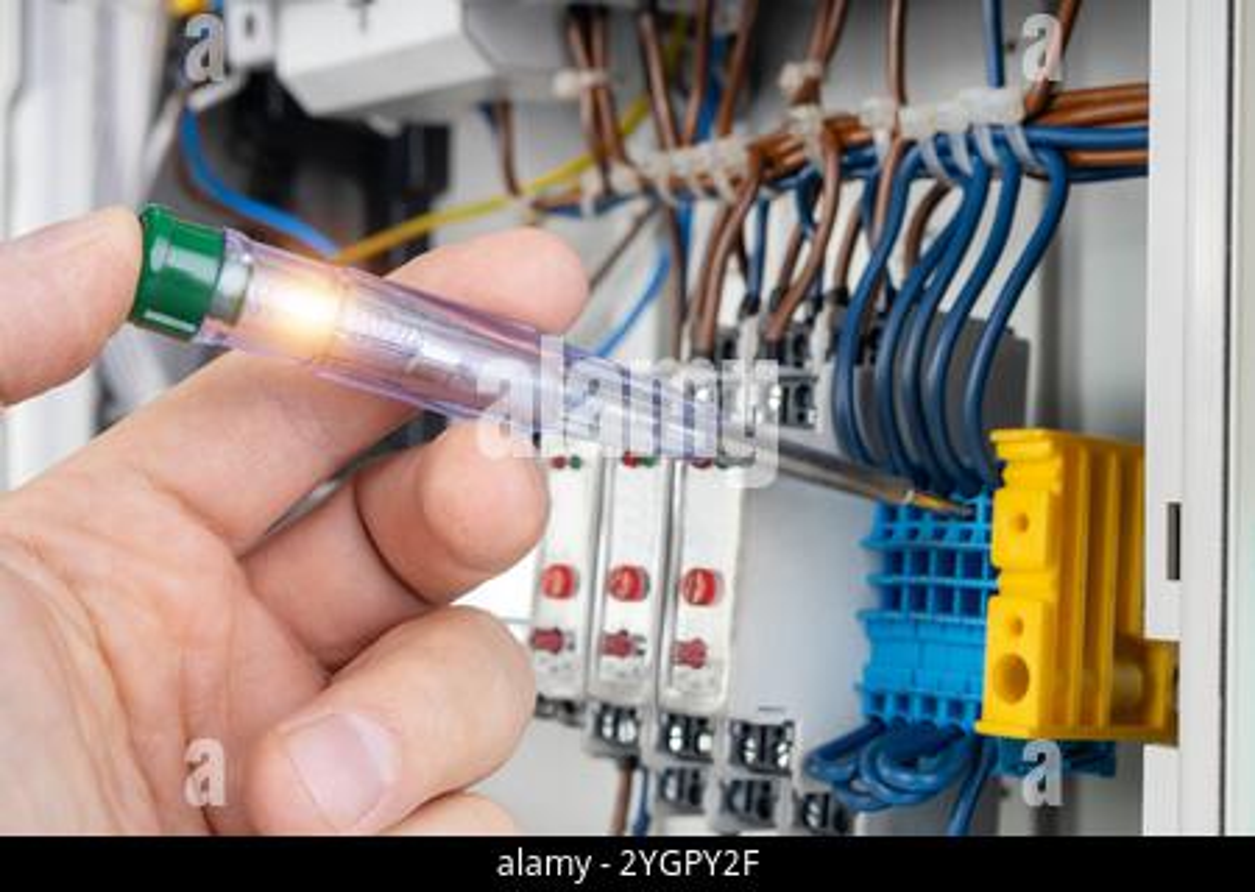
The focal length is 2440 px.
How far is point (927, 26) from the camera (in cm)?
48.9
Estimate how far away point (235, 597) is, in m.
0.380
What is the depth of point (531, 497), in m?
0.365
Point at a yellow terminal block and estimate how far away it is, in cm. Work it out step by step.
Location: (1072, 597)
Opposite edges: (1058, 433), (1086, 740)
Span in the image = √((1086 − 1058)² + (740 − 433)²) = 308 px
Real span ≈ 5.0 cm
Depth = focal length × real span / span in the image = 2440 × 5.0 / 308 = 39.6 cm
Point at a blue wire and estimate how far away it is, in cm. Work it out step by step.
Location: (960, 321)
Opposite edges: (946, 475), (1010, 151)
Span in the image = √((1010 − 946)² + (475 − 151)²) = 330 px
Real span ≈ 5.7 cm
Depth = focal length × real span / span in the image = 2440 × 5.7 / 330 = 42.1 cm
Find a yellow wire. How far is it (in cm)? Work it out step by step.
Location: (483, 204)
Opposite edges: (336, 260), (648, 112)
Span in the image = √((648 − 336)² + (260 − 112)²) = 345 px
Real span ≈ 8.1 cm
Depth = focal length × real span / span in the image = 2440 × 8.1 / 345 = 57.3 cm
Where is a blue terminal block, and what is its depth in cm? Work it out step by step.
Location: (941, 631)
Opposite edges: (882, 505), (1010, 776)
Span in the image = √((1010 − 882)² + (776 − 505)²) = 300 px
Real span ≈ 5.2 cm
Depth = focal length × real span / span in the image = 2440 × 5.2 / 300 = 42.3 cm
